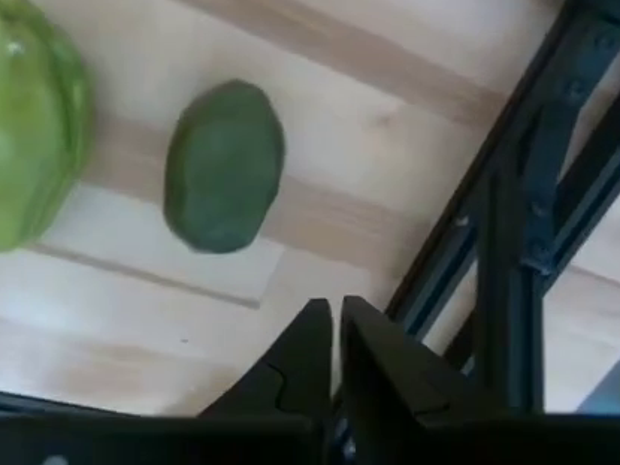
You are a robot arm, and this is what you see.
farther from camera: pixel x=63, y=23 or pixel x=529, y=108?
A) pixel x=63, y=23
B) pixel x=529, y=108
B
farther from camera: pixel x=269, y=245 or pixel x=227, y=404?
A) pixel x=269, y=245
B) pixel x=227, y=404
A
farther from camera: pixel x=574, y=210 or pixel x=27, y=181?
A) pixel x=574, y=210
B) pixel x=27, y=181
A
